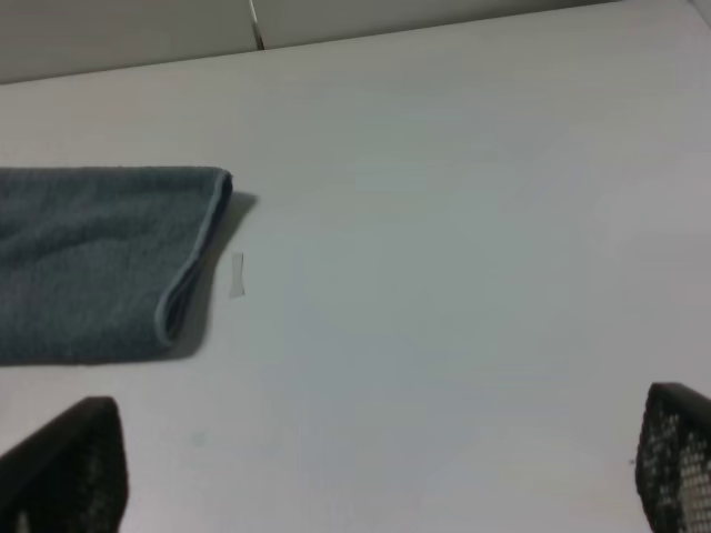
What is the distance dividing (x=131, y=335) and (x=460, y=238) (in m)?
0.235

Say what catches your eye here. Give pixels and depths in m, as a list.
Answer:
- table [446,167]: 0.536 m

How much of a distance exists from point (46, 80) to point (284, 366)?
408 millimetres

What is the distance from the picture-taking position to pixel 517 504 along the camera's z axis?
1.201ft

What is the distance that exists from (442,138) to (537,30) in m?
0.174

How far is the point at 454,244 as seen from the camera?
485 millimetres

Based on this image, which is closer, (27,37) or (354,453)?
(354,453)

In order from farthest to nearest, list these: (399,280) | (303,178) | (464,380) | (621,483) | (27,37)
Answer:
1. (27,37)
2. (303,178)
3. (399,280)
4. (464,380)
5. (621,483)

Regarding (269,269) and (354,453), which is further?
(269,269)

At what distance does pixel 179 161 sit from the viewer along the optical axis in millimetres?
562

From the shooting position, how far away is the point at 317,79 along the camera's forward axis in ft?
2.037

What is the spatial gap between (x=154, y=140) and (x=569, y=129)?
13.61 inches

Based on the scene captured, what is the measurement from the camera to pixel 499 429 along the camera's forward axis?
0.394 meters

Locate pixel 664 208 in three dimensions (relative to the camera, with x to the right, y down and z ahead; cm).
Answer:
(22.0, -4.2, 49.1)

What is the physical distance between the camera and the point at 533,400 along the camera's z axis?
403 millimetres

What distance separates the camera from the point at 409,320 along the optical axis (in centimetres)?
44.7

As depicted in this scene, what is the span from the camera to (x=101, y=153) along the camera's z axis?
22.59 inches

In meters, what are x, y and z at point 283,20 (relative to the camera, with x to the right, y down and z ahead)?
(-0.069, -0.229, 0.633)
